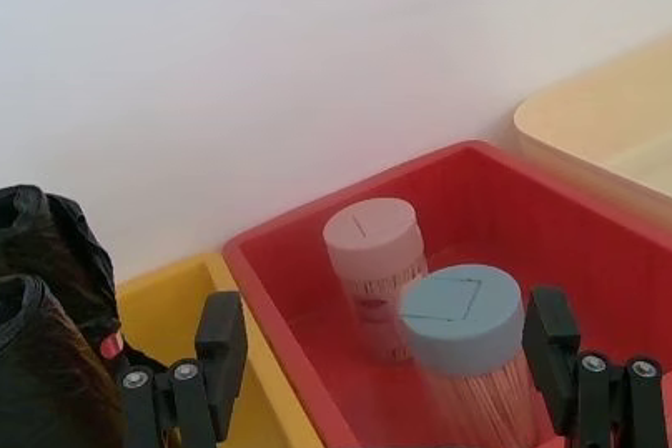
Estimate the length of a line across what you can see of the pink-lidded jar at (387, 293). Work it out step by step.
True span: about 9.1 cm
Opposite edges: (363, 202), (405, 358)
Apparent span = sqrt((405 - 363)^2 + (358 - 202)^2) = 162 px
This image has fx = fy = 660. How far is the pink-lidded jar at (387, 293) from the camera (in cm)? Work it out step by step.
Distance from the camera = focal length * true span / apparent span = 660 * 9.1 / 162 = 37.1 cm
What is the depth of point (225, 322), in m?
0.164
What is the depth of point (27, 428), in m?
0.180
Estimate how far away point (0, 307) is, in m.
0.191
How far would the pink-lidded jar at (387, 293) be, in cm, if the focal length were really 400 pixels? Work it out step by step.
Distance from the camera = focal length * true span / apparent span = 400 * 9.1 / 162 = 22.5 cm
